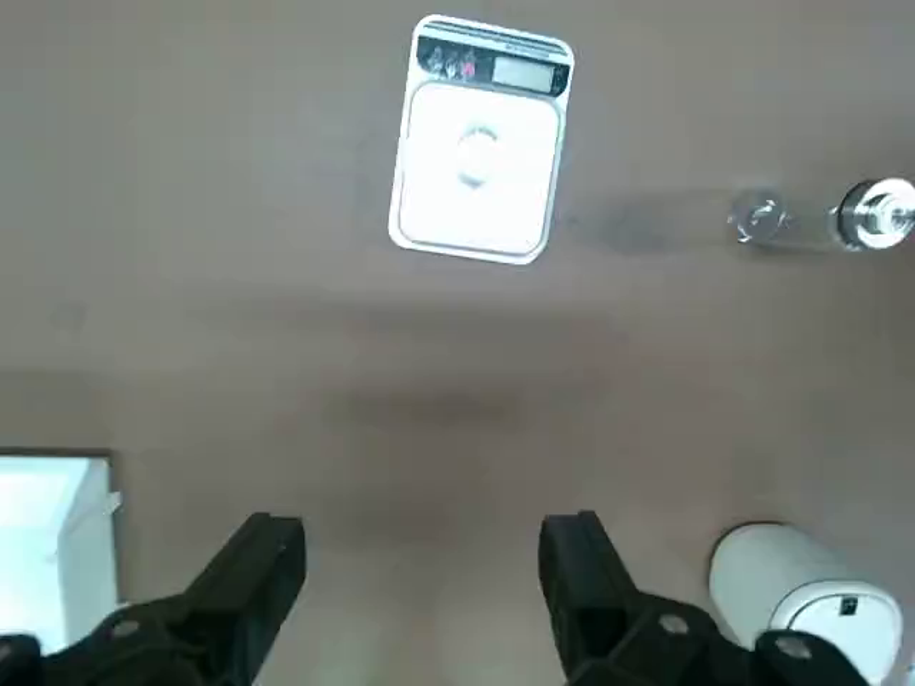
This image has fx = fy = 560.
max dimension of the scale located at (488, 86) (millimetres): 205
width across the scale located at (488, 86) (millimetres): 146
